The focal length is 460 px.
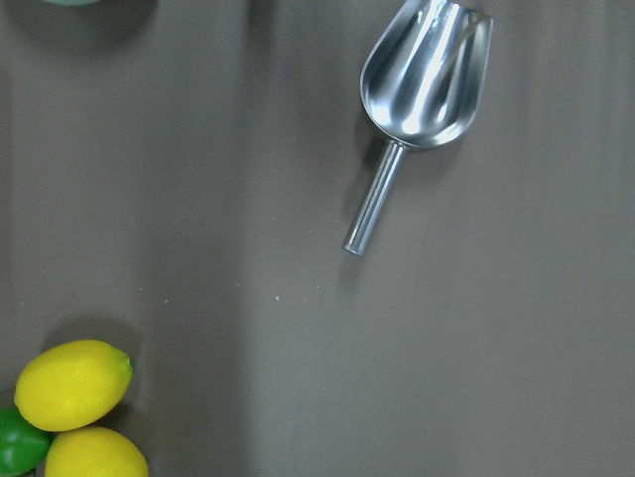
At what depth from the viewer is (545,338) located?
0.420 m

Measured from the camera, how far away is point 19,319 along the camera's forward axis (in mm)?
402

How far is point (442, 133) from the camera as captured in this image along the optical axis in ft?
1.229

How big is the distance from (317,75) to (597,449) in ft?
1.411

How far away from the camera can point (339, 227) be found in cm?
40.9

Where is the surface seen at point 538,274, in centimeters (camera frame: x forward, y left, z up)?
(41.7, -20.0, -3.4)

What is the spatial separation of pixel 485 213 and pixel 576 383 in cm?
18.0

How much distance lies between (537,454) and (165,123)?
451mm

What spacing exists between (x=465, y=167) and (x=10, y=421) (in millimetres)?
439

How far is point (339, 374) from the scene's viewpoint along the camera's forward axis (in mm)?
414

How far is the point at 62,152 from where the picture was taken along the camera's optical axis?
0.398 metres

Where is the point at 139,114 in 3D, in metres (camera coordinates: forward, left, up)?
(0.399, 0.156, 0.106)

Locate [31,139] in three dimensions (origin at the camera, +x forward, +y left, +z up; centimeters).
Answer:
(39.7, 24.9, 8.4)

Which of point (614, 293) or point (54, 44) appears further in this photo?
point (614, 293)

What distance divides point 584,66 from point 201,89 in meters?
0.342

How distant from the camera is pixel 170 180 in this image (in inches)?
15.83

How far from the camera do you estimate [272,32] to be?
40.1cm

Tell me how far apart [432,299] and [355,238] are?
111mm

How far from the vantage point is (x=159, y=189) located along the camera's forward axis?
402 millimetres
